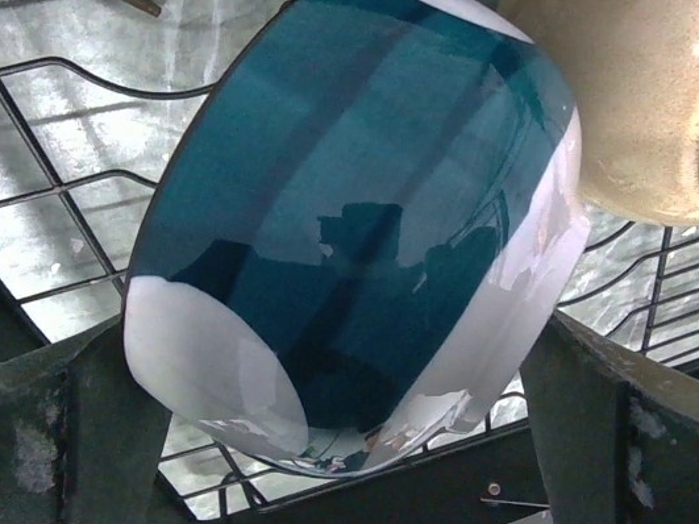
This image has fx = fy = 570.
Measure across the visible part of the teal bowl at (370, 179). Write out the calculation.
Physical size ≈ 8.9 cm
Opposite edges: (235, 447), (494, 12)
Apparent size = √((494 - 235)² + (447 - 12)²) = 506 px
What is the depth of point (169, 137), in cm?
19.2
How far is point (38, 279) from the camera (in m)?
0.211
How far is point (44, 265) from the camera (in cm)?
20.8
